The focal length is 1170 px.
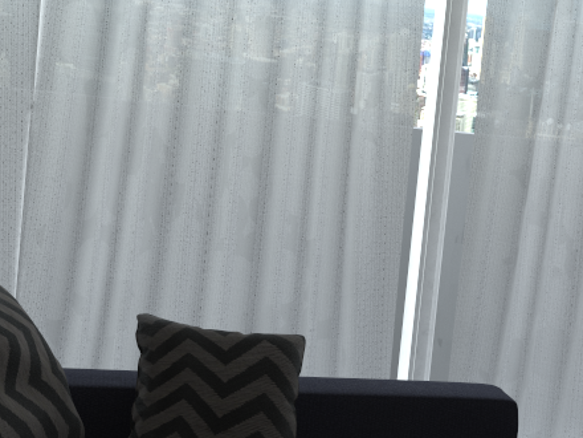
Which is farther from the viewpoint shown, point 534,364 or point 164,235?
point 534,364

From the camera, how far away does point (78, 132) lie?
3408 millimetres

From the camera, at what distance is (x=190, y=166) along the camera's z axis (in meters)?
3.49

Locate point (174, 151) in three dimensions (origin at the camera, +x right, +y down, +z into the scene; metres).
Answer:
(-0.33, -0.19, 3.42)

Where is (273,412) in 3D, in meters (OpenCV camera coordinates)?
(-0.04, 0.45, 2.77)

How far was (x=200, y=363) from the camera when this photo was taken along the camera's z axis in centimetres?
280

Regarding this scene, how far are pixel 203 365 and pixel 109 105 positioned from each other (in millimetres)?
971

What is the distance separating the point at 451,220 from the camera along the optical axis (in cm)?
380

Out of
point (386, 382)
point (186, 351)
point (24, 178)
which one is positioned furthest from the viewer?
point (24, 178)

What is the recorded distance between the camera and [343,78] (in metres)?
3.50

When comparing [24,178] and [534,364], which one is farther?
[534,364]

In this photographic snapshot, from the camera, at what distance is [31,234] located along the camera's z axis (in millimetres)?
3425

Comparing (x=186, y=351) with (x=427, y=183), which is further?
(x=427, y=183)

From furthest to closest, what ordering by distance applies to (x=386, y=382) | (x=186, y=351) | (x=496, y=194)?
(x=496, y=194), (x=386, y=382), (x=186, y=351)

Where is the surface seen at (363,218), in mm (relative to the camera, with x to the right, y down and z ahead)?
(222, -2, 3600)

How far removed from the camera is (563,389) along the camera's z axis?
145 inches

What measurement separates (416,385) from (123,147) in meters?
1.09

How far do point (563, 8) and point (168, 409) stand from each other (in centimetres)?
178

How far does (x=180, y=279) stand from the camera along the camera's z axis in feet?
11.6

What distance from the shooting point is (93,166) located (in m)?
3.39

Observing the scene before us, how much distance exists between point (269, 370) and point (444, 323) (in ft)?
3.80

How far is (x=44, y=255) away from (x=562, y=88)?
1627 mm

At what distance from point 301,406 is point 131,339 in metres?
0.77
